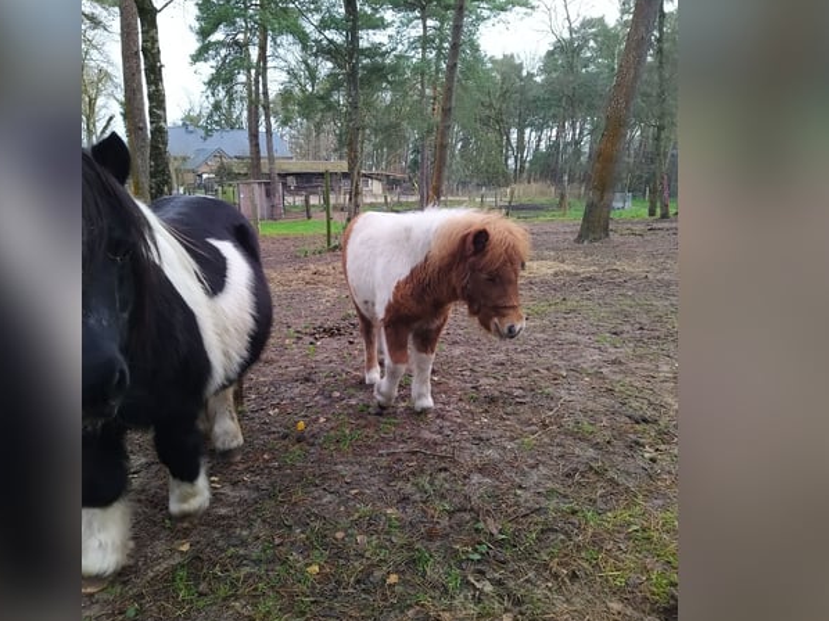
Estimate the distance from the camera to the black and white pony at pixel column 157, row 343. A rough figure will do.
I'd estimate 4 ft.
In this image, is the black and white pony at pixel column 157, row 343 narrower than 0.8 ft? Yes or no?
no
